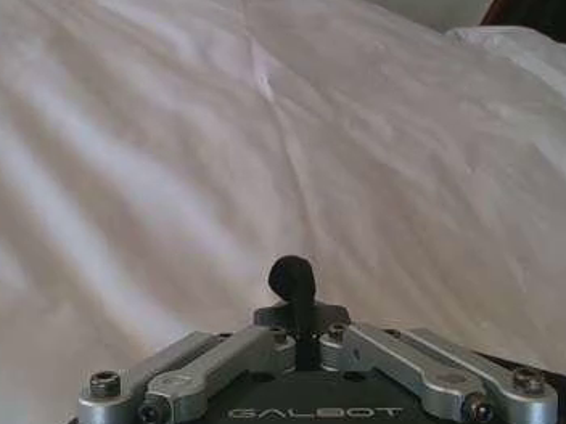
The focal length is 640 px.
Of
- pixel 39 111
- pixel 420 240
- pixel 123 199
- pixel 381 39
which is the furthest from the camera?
pixel 381 39

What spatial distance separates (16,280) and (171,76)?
0.284m

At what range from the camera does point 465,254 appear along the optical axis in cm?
44.8

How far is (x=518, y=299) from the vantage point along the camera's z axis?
16.97 inches

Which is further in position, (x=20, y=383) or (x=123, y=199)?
(x=123, y=199)

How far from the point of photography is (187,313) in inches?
11.04

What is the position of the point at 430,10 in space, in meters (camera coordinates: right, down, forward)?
(0.829, -1.139, 3.534)

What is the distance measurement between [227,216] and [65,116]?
12.4 centimetres

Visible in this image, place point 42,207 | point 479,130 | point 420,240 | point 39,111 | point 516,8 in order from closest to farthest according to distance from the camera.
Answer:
1. point 42,207
2. point 39,111
3. point 420,240
4. point 479,130
5. point 516,8

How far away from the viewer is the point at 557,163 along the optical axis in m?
0.757

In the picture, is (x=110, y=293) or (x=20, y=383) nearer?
(x=20, y=383)

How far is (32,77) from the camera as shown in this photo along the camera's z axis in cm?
41.0

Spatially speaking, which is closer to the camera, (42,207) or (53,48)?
(42,207)

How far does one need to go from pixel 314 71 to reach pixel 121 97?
0.285 metres

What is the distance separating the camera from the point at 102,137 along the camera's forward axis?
378 mm

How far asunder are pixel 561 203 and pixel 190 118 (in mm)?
398

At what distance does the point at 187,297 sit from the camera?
289 millimetres

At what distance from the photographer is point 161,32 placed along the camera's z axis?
602 mm

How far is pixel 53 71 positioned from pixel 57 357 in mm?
259

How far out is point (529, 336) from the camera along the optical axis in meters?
0.397

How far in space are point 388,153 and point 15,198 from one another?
340 mm

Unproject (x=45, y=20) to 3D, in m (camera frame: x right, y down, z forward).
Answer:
(-0.196, -0.159, 0.507)

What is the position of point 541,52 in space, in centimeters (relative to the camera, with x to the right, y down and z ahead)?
(62.6, -39.0, 153.4)
